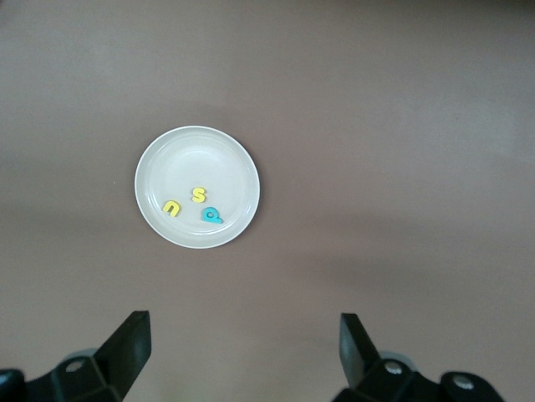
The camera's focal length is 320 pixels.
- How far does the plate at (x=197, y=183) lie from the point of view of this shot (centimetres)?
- About 53.3 cm.
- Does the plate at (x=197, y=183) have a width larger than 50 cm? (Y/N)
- N.
